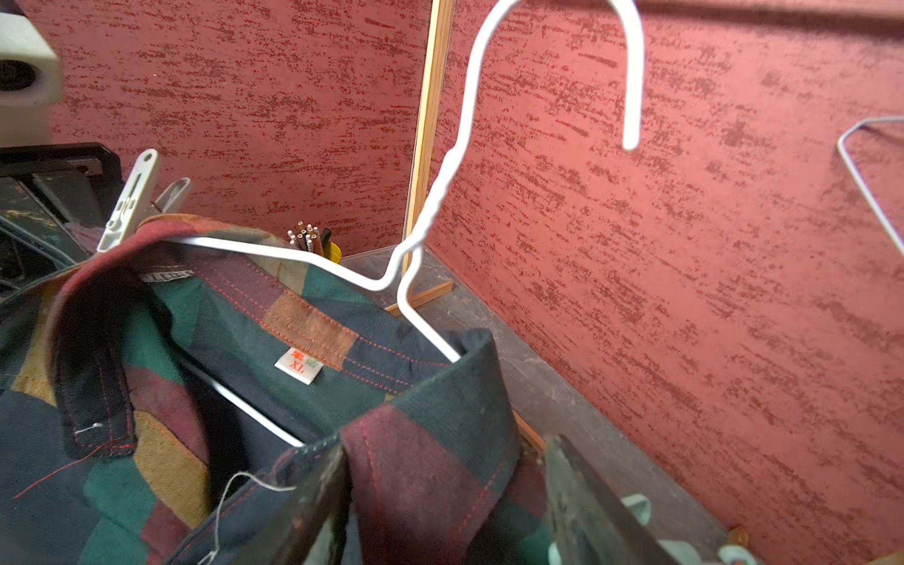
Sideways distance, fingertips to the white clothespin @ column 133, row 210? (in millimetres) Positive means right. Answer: -150
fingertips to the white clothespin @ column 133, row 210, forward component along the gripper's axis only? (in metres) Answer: 0.083
